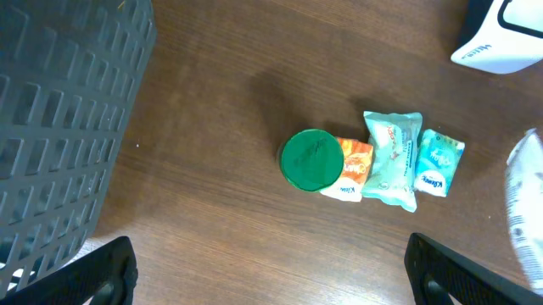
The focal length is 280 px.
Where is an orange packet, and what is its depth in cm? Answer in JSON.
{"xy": [344, 191], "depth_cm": 34.0}
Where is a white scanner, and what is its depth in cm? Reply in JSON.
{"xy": [501, 41], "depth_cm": 31.7}
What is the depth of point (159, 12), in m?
0.359
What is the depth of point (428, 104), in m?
0.374
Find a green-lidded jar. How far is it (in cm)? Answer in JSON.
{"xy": [311, 152], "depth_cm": 28.5}
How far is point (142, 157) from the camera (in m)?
0.360
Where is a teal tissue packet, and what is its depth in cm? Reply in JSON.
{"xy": [442, 149], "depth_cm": 34.3}
